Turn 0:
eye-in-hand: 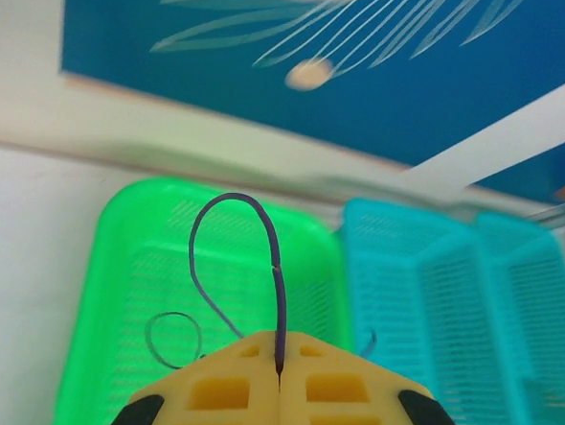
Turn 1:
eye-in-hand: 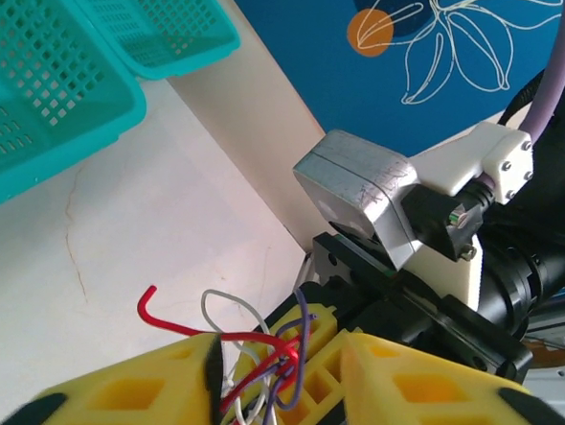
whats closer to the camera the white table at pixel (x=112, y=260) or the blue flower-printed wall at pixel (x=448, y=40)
the white table

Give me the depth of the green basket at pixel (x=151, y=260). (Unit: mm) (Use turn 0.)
407 mm

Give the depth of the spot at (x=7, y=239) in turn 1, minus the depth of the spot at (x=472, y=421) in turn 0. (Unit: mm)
-209 mm

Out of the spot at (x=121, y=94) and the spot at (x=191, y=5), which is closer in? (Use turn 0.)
the spot at (x=191, y=5)

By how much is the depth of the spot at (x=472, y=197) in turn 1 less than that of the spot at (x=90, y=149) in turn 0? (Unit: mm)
296 mm

